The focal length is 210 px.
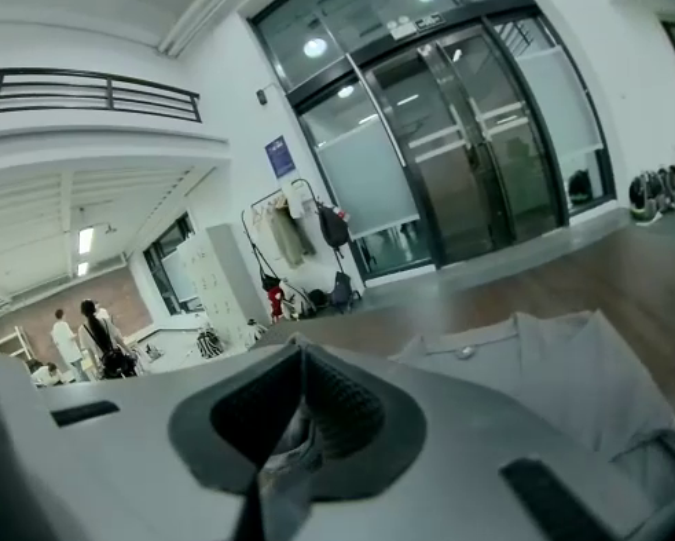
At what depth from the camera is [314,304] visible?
2341 millimetres

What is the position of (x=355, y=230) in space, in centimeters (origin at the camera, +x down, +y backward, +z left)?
(-49.9, -259.6, -23.2)

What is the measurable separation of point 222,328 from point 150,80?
3.909 m

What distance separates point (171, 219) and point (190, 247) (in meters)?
1.797

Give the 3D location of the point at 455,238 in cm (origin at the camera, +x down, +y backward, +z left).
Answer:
(-33.2, -225.1, -135.7)

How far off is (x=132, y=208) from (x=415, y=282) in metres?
4.669

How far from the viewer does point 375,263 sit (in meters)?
2.719

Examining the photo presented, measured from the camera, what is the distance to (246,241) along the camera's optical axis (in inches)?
108.20

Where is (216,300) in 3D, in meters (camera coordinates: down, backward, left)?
(0.493, -2.783, 1.788)

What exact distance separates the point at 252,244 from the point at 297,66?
247.0 centimetres

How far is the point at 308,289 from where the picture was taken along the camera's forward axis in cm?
270.5

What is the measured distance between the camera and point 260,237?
7.305 ft

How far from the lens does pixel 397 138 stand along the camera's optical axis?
1.993 m

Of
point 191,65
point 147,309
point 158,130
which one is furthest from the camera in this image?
point 147,309

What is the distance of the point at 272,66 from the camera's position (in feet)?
6.387

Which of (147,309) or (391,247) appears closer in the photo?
(391,247)

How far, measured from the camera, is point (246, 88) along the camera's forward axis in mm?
1890

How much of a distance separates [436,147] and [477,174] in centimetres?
52.0

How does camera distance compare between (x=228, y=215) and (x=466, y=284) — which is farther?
(x=228, y=215)

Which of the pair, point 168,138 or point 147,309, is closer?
point 168,138

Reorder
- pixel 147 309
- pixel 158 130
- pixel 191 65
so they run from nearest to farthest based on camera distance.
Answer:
pixel 158 130 → pixel 191 65 → pixel 147 309

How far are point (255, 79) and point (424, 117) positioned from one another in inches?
82.59

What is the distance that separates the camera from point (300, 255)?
2.112 metres
